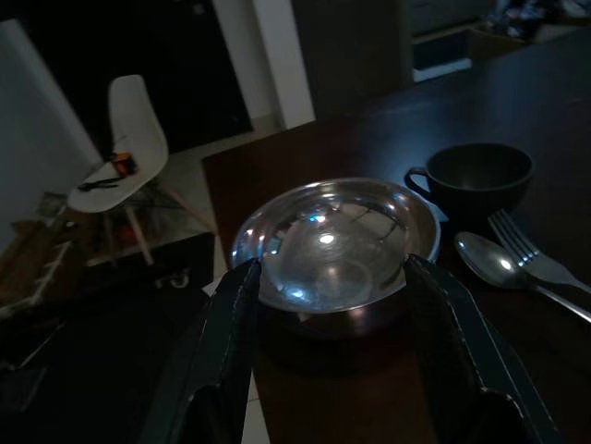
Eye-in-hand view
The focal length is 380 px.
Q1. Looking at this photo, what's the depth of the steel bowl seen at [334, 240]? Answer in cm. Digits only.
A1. 37.6

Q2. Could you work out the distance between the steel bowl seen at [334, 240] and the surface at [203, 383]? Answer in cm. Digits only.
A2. 31.5

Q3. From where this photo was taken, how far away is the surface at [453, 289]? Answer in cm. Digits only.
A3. 8.4

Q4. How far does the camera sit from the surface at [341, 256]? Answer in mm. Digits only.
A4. 361

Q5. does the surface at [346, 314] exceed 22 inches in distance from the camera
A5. no

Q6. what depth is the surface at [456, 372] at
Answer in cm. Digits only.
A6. 7.4

